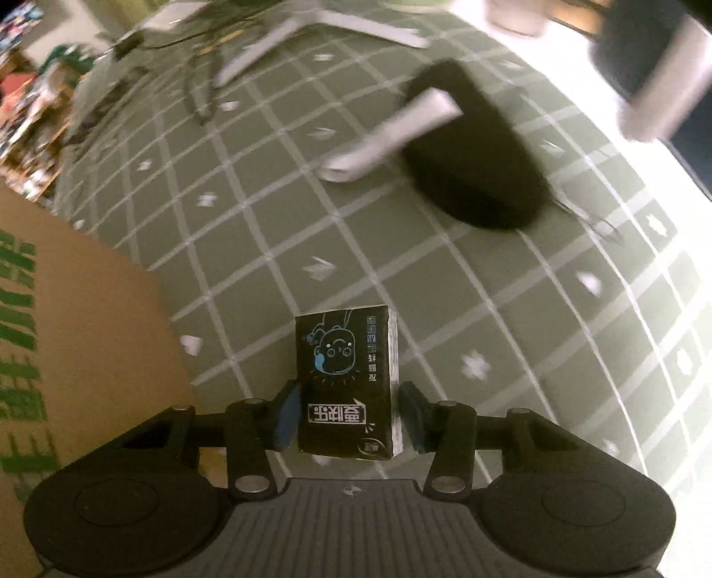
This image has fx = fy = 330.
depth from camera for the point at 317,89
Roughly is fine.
around 9in
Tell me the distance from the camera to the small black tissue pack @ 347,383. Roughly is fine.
around 5in
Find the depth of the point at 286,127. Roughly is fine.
around 9in
